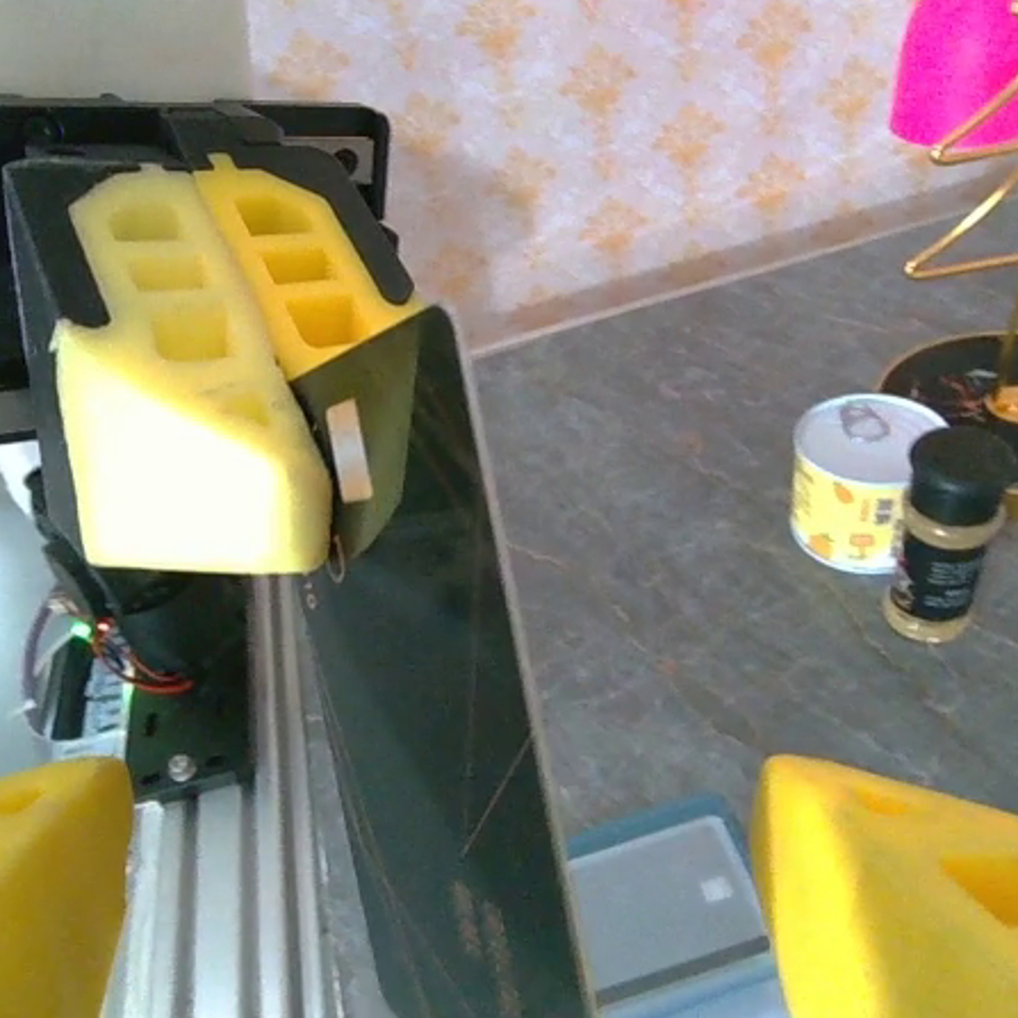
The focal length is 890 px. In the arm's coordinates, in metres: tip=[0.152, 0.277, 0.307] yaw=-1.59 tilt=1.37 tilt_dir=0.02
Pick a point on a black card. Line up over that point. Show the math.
Black card: at (411, 618)
Going straight down, the gripper lands at: (445, 798)
Gap right in the image ≈ -0.001 m
Gap up in the image ≈ 0.012 m
Image right, in the arm's axes = (cos(yaw), sin(yaw)) = (cos(-1.59), sin(-1.59)) = (-0.019, -1.000)
Image up, in the arm's axes = (-sin(yaw), cos(yaw)) = (1.000, -0.019)
Move = gap right × image right + gap up × image up = -0.001 × (-0.019, -1.000) + 0.012 × (1.000, -0.019) = (0.012, 0.001) m
Target = tip + move = (0.152, 0.277) + (0.012, 0.001) = (0.164, 0.278) m
Length of the move = √(0.012² + 0.001²) = 0.012 m
Lined up to begin with (within 0.02 m)? 0.012 < 0.02, so yes
